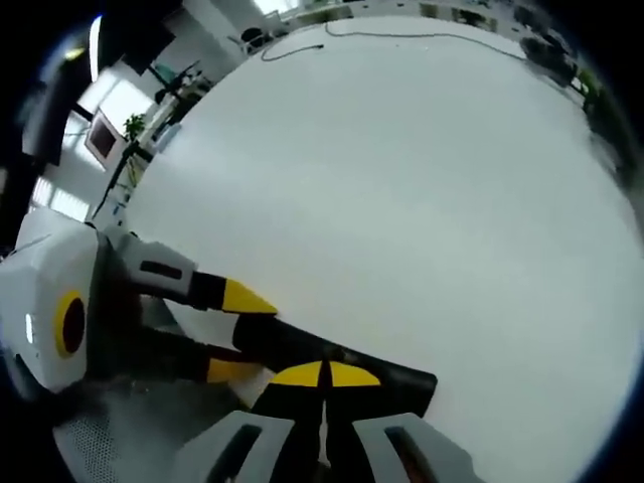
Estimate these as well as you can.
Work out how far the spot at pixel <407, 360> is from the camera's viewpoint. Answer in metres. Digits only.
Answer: 0.121
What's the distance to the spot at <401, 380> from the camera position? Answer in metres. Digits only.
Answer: 0.106
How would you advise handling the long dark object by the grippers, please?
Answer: Please grip it gently but firmly.
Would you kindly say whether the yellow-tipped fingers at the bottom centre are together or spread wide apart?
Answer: The two yellow-tipped fingers at the bottom centre are together.
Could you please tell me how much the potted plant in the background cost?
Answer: I'm sorry, but the plant's price can't be told from this photo.
